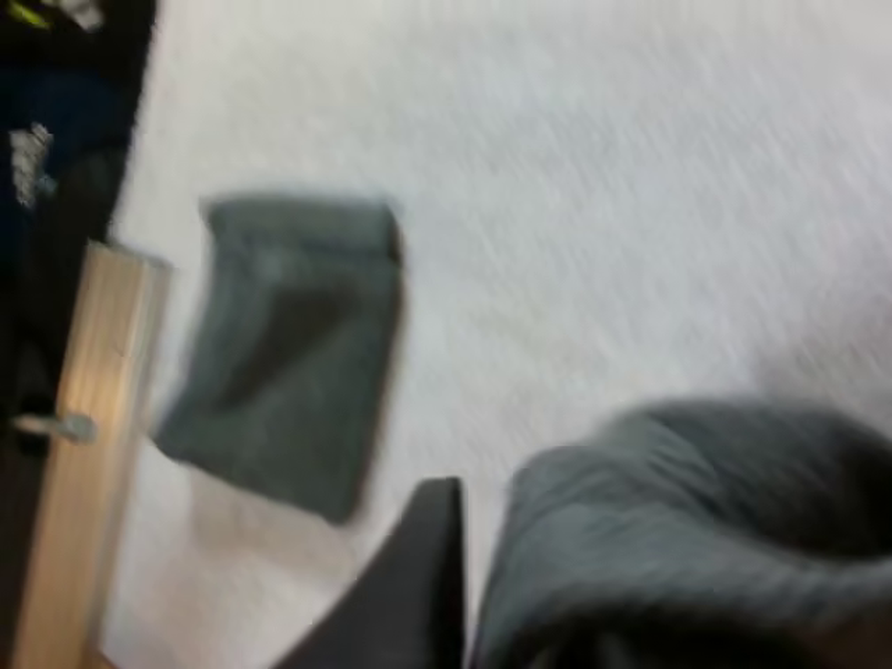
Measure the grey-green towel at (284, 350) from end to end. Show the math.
Real size ~ 16.2 cm
Endpoints: (252, 490), (320, 199)
Size in the image = sqrt((320 - 252)**2 + (490 - 199)**2) = 299 px
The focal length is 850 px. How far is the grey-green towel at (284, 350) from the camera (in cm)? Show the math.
Depth = focal length * real size / size in the image = 850 * 16.2 / 299 = 46.1 cm
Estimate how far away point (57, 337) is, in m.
0.811
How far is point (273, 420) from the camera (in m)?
0.451
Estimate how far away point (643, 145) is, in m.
0.351
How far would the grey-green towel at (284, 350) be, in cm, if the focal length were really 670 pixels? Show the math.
Depth = focal length * real size / size in the image = 670 * 16.2 / 299 = 36.3 cm
